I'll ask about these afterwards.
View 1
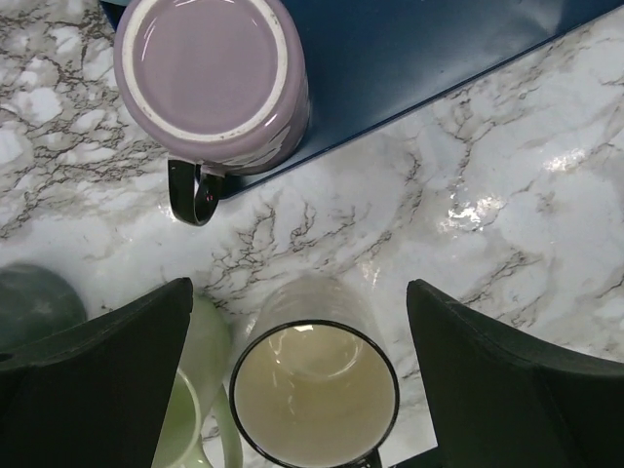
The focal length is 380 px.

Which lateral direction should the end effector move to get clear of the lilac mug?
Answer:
Right
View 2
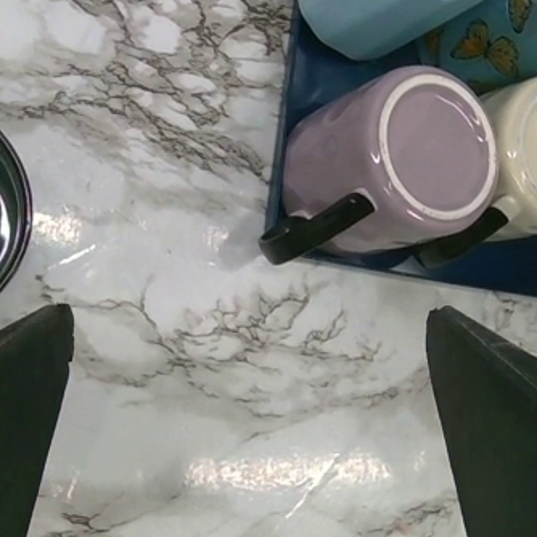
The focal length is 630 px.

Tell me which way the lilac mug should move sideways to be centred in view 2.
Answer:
Left
